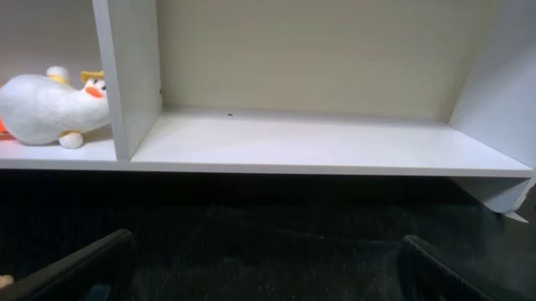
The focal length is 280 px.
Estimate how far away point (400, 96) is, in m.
0.51
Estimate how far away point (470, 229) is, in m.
0.40
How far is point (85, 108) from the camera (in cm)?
29.8
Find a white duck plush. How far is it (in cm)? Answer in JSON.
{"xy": [51, 112], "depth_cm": 28.6}
